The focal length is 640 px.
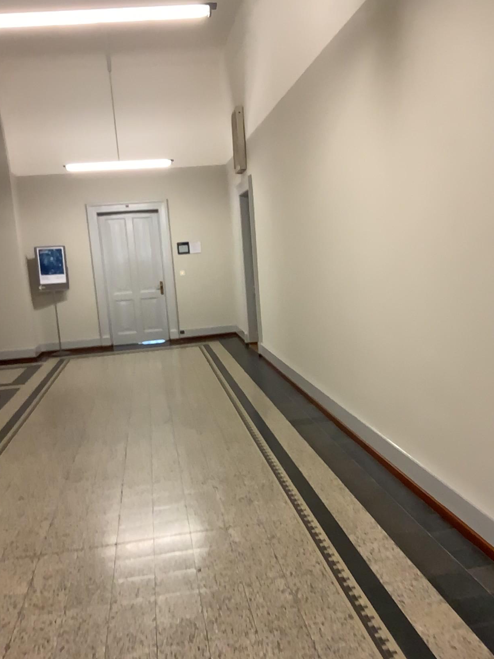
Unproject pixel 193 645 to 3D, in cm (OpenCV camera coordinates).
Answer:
(-21, 124, 251)

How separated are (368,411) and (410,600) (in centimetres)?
207

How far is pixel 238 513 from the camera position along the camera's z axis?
3.74m

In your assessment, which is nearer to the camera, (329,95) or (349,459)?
(349,459)

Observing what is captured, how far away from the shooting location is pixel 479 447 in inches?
122

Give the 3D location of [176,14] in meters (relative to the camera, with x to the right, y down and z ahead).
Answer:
(-0.40, -1.77, 3.63)

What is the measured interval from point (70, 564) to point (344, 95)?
139 inches

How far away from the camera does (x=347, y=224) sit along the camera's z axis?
15.8 ft

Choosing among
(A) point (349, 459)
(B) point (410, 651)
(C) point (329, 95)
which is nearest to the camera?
(B) point (410, 651)

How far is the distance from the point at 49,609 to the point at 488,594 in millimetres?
1901

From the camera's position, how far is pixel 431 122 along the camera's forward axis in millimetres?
3275

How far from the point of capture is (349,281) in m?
4.86

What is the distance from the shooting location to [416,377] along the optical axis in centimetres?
377

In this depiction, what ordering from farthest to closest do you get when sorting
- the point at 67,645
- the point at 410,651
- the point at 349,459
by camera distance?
the point at 349,459 → the point at 67,645 → the point at 410,651

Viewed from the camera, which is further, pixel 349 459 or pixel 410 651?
pixel 349 459

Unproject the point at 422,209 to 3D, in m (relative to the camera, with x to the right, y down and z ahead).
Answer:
(0.95, -0.65, 3.49)

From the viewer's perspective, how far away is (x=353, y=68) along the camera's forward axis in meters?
4.37

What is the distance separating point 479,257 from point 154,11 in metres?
2.21

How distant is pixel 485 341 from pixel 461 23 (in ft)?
4.72

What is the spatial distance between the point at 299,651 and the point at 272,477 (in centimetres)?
187

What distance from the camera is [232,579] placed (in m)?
2.99

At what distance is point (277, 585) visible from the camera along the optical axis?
291 centimetres
